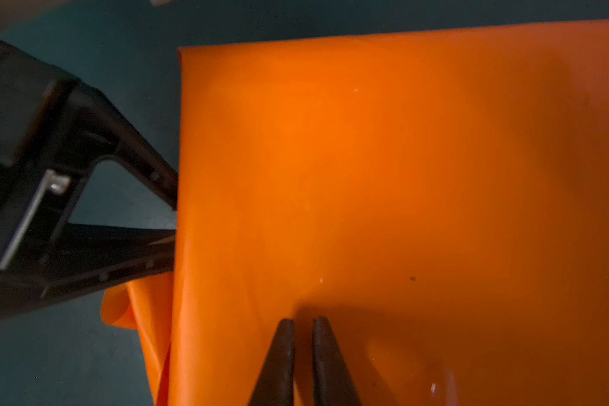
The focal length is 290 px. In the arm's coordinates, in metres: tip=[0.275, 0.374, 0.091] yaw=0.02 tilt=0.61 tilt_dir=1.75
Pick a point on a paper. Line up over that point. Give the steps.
Paper: at (412, 189)
Going straight down, the gripper lands at: (294, 335)
Error right in the image ≈ 0.042 m
Error up in the image ≈ 0.047 m
Image right, in the arm's axes = (cos(yaw), sin(yaw)) = (cos(0.02), sin(0.02)) = (1.000, 0.020)
Image up, in the arm's axes = (-sin(yaw), cos(yaw)) = (-0.020, 1.000)
Move = error right × image right + error up × image up = 0.042 × (1.000, 0.020) + 0.047 × (-0.020, 1.000) = (0.041, 0.048) m
Target = tip + move = (0.275, 0.374) + (0.041, 0.048) = (0.316, 0.422) m
Distance to move = √(0.041² + 0.048²) = 0.063 m
Lined up already (within 0.02 m)? 0.063 ≥ 0.02, so no
